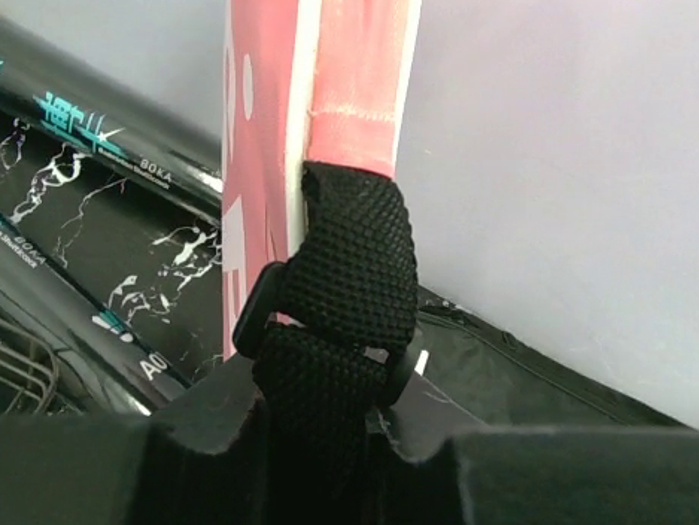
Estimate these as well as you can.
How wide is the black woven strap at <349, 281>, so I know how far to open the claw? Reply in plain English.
Just about 0.8 in.
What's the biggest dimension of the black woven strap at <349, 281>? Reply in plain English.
1.8 in or so.
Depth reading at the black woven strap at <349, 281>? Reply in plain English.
Around 3.6 in.
